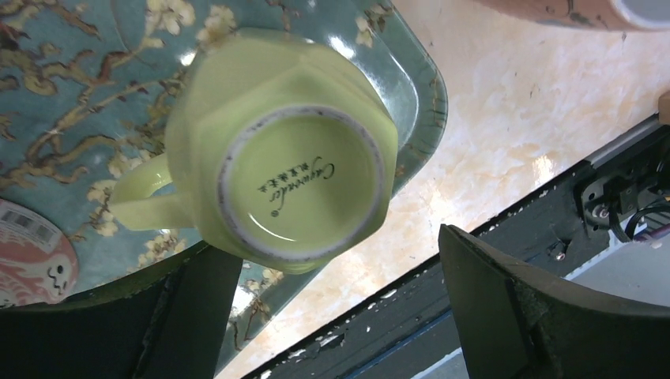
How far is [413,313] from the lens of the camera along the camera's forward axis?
12.11 inches

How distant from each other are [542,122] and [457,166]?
77 mm

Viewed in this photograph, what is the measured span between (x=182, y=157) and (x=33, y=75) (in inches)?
4.86

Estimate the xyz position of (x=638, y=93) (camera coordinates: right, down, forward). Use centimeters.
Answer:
(24.6, -7.9, 27.8)

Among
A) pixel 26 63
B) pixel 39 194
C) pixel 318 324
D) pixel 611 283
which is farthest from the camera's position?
pixel 611 283

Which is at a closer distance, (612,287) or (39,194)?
(39,194)

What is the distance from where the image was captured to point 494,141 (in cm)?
25.6

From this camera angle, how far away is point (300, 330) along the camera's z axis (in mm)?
280

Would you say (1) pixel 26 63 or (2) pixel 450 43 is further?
(2) pixel 450 43

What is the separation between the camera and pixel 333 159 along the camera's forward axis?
0.093 metres

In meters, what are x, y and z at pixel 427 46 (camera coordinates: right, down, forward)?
(0.053, -0.088, 0.210)

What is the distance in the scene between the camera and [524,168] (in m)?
0.276

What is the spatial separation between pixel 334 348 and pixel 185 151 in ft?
0.846

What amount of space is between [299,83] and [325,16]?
11.8cm

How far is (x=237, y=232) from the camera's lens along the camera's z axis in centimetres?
9.1

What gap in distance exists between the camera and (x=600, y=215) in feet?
1.006

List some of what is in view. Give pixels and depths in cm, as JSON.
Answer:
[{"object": "floral tray", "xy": [71, 71], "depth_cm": 15.8}, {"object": "light green mug", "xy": [284, 150], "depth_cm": 8.9}]

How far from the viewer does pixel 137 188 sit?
0.139 metres
